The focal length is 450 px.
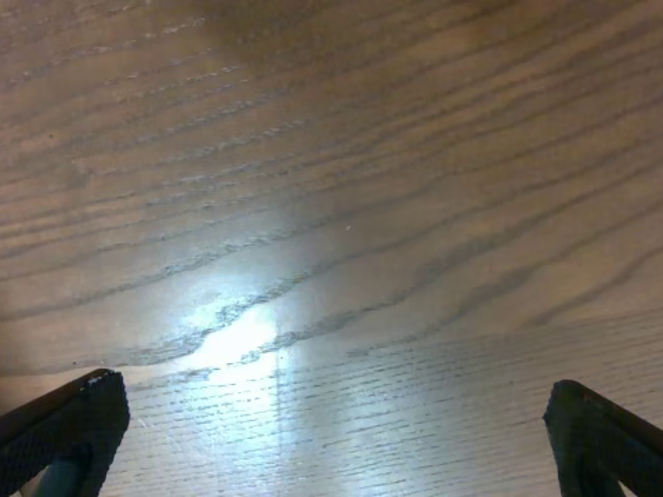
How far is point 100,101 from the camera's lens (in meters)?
0.17

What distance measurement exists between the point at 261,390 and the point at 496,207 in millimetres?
132

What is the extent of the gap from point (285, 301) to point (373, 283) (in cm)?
3.9

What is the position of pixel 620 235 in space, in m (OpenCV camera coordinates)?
(0.118, -0.005, 0.181)

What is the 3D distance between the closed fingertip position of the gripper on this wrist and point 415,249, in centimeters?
10.1

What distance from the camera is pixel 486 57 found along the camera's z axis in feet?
0.52

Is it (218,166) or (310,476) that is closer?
(218,166)

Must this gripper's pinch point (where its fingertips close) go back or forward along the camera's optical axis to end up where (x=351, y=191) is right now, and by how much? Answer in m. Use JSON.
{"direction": "forward", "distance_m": 0.081}

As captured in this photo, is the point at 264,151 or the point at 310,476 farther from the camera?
the point at 310,476

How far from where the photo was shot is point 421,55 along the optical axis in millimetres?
158

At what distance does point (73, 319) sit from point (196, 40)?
0.13m

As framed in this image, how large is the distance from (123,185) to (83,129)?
0.081 feet

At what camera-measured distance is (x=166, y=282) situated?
19.0cm

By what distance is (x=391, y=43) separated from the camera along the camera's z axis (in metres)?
0.16

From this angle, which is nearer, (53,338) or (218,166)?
(218,166)

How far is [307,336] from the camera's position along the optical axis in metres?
0.20

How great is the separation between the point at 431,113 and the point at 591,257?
0.298 ft

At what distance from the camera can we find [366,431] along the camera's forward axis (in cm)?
21.7

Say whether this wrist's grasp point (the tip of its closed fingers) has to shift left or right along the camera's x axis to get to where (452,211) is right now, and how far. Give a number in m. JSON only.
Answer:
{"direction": "right", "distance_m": 0.048}

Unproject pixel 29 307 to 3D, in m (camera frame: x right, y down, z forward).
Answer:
(-0.132, 0.026, 0.195)

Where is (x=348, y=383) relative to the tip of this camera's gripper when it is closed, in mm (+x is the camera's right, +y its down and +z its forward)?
(8, 28, 112)

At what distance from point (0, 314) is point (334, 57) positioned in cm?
18.0

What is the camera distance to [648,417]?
0.21 meters

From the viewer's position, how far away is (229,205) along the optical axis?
0.18m

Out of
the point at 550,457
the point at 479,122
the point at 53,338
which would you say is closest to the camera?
the point at 479,122

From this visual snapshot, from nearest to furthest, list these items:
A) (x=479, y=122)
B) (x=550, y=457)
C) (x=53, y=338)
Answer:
(x=479, y=122) → (x=53, y=338) → (x=550, y=457)

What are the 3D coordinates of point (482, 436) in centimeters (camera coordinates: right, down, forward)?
(7.4, 9.2, 21.8)
